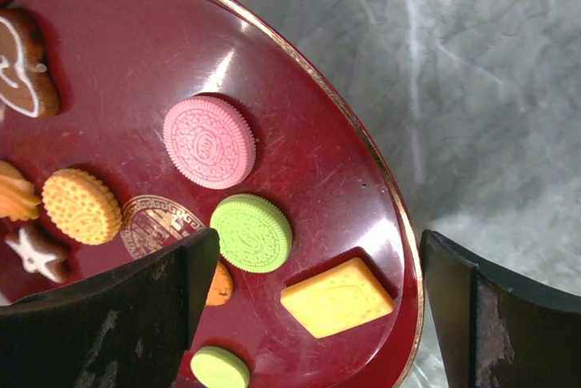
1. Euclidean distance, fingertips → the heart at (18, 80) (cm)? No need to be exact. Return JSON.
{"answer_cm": 16}
